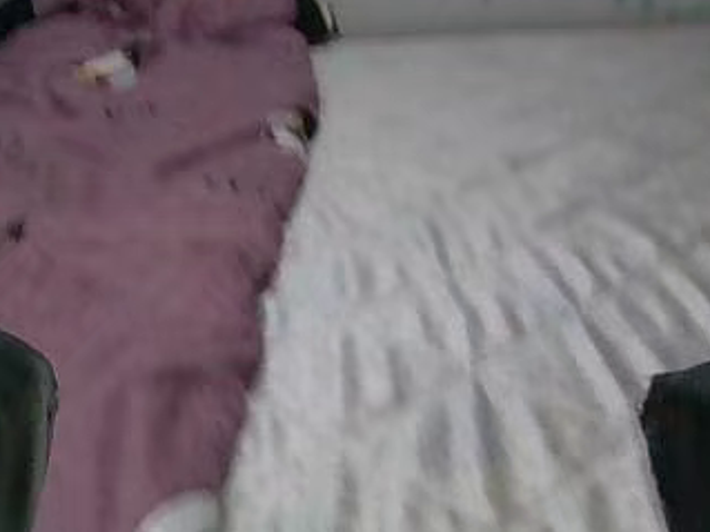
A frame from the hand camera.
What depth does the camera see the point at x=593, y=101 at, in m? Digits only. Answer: 0.996
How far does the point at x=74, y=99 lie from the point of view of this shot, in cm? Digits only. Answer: 94.7
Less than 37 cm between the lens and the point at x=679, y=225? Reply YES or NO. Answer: NO
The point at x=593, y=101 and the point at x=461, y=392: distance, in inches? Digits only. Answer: 23.4
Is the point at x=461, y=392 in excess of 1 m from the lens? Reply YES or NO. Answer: NO
